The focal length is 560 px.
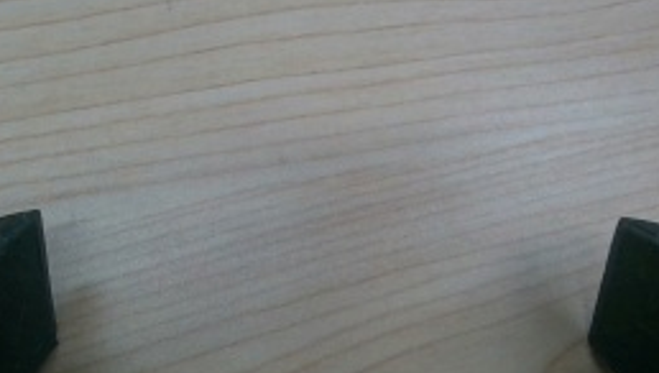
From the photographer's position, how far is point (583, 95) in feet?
0.413

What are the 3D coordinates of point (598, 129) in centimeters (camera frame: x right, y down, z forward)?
(5.5, -1.2, 12.2)

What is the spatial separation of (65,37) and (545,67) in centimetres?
10.7

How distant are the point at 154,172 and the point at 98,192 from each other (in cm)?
1.1

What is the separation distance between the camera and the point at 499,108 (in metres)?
0.122

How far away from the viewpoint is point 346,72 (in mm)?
123

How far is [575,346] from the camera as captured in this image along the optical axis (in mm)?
99

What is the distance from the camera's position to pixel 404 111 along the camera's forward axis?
0.392ft

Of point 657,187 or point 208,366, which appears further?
point 657,187

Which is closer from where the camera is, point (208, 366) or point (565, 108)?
point (208, 366)

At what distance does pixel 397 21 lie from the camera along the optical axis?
0.431 ft

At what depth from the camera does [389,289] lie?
0.330 feet

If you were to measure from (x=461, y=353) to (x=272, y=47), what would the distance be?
2.94 inches

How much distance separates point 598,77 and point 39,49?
0.123 meters

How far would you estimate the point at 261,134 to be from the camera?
0.114 metres

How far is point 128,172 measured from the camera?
107mm

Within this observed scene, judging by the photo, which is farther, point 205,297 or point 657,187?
point 657,187

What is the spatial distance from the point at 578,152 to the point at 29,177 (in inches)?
4.35

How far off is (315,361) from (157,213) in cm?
4.0

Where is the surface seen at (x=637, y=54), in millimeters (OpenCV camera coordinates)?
(68, -29, 133)

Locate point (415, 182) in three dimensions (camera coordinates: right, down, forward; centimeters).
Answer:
(1.6, -0.1, 11.2)
